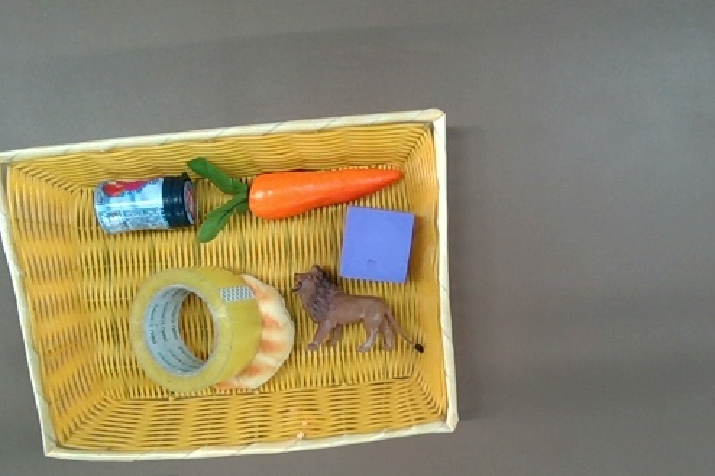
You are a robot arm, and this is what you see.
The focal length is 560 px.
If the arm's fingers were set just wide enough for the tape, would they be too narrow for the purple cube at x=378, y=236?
no
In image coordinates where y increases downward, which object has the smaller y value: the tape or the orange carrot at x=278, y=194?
the orange carrot
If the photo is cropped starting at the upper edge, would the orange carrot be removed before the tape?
yes
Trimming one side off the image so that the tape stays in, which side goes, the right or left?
right
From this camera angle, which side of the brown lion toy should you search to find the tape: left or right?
left
